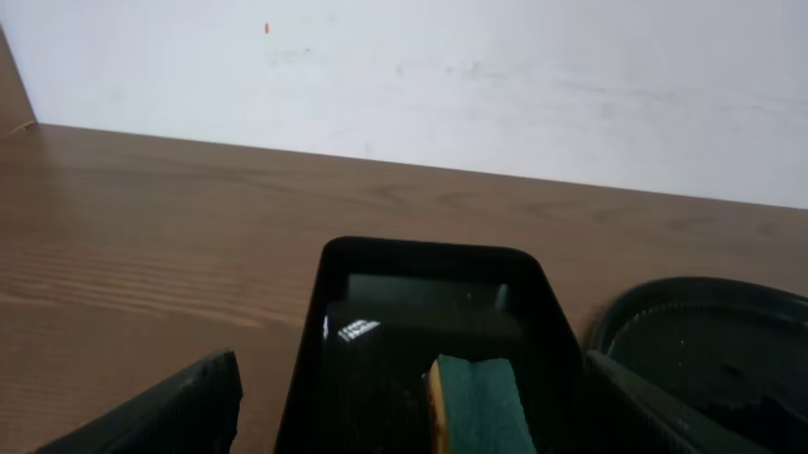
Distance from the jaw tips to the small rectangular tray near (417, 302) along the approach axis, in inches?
8.7 inches
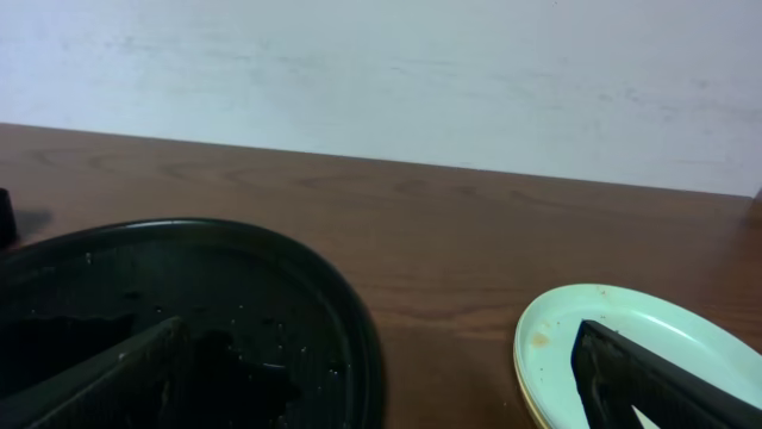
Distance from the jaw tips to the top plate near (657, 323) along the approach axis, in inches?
7.2 inches
